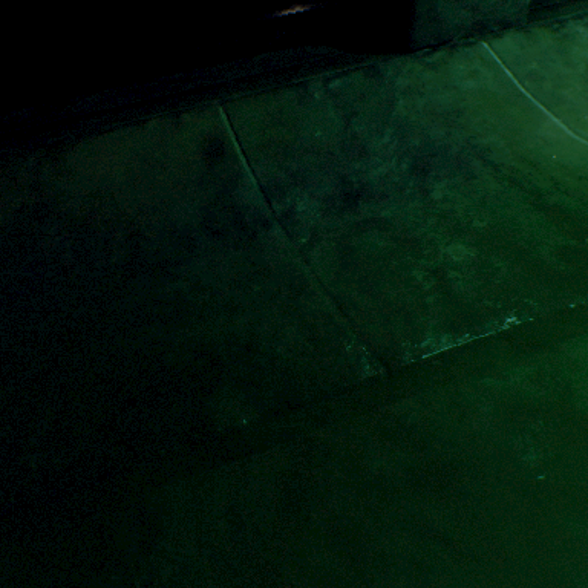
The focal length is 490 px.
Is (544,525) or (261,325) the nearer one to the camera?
(544,525)

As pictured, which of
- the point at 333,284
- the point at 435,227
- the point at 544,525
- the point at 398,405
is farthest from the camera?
the point at 435,227

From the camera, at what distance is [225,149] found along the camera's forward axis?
1.87 m

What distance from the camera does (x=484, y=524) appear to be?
1.06m

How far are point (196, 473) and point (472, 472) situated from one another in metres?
0.62

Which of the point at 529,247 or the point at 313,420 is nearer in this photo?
the point at 313,420

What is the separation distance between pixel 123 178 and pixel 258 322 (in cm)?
83

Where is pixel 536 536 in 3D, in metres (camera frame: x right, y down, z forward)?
(0.46, 0.46, 1.04)

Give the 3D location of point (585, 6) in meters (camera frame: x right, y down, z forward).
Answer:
(1.46, -1.46, 2.64)

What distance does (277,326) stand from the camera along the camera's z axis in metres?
1.36

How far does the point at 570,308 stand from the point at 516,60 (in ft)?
4.64

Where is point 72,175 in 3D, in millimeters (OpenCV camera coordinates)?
(-835, -450, 1734)

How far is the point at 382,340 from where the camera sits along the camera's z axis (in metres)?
1.31

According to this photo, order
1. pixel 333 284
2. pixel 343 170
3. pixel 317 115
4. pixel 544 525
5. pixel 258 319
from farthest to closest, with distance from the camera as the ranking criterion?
pixel 317 115, pixel 343 170, pixel 333 284, pixel 258 319, pixel 544 525

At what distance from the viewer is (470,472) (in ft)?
3.78

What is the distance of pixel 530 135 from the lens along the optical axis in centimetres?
204

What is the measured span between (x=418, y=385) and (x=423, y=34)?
1718 mm

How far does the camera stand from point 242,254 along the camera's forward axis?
1593 mm

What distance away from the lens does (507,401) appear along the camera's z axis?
130 cm

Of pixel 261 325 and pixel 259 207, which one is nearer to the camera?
pixel 261 325

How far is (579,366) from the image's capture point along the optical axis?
1.38 metres

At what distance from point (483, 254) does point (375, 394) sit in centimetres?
60

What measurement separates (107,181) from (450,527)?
1509 millimetres
